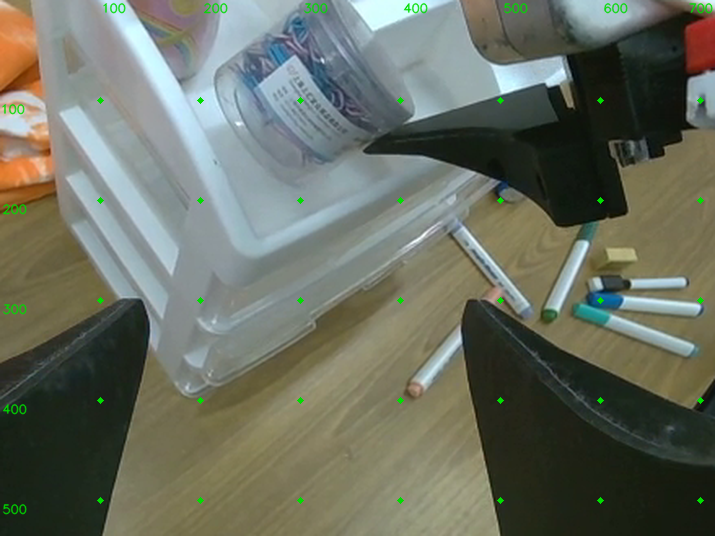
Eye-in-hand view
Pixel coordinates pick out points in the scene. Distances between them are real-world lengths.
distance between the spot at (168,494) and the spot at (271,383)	9.8 cm
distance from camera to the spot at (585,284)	58.3 cm
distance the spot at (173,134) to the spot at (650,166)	59.2 cm
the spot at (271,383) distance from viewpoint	45.3 cm
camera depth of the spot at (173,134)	22.5 cm
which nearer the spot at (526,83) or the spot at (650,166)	the spot at (526,83)
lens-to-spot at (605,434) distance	7.9 cm
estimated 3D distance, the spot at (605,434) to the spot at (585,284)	53.3 cm
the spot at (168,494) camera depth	40.3 cm
